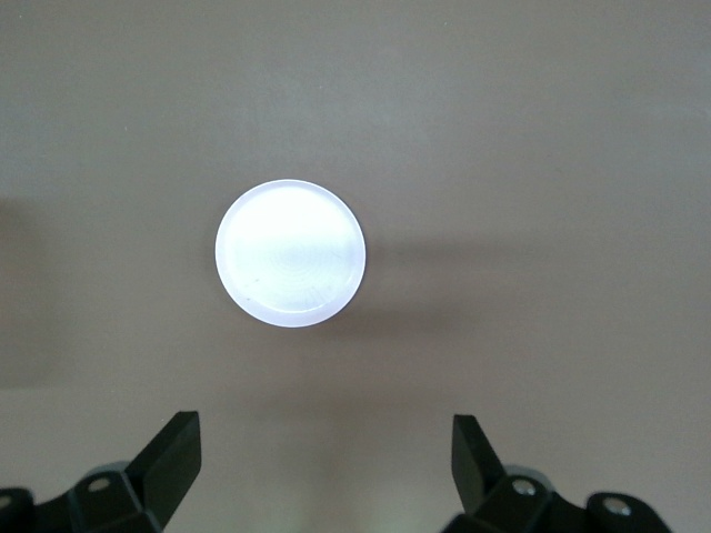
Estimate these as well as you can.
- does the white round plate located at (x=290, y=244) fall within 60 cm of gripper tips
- Yes.
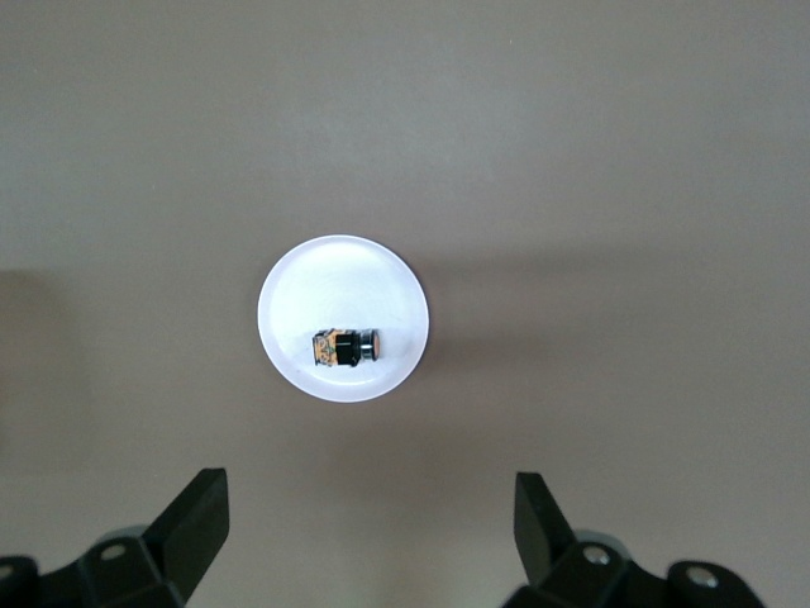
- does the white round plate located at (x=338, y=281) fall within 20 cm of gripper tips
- No.
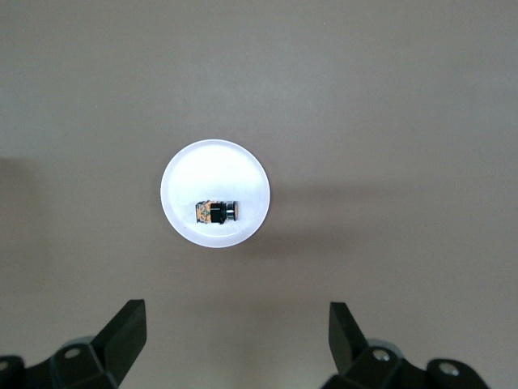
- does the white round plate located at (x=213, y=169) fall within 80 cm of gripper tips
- Yes.
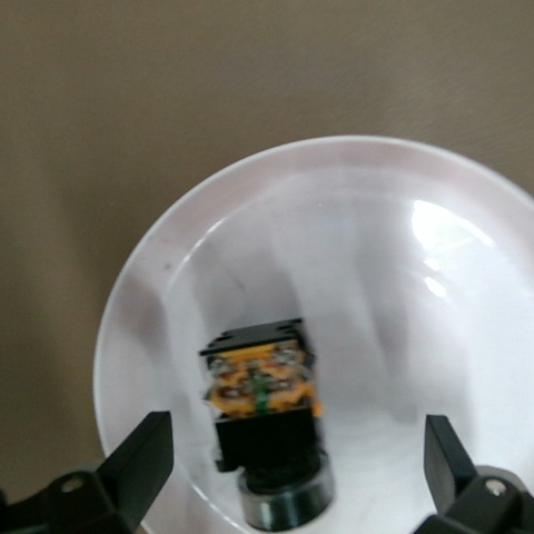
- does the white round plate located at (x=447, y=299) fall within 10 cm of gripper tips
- Yes.
